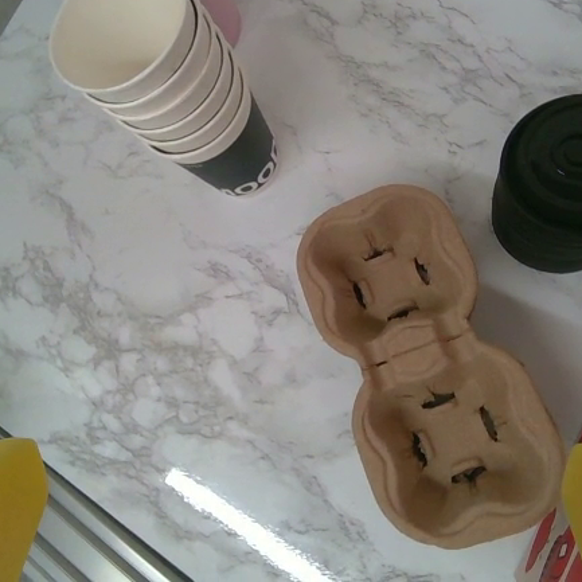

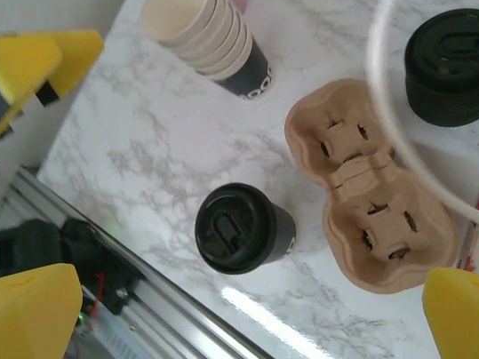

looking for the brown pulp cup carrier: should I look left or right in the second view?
right
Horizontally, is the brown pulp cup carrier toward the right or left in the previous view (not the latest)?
right
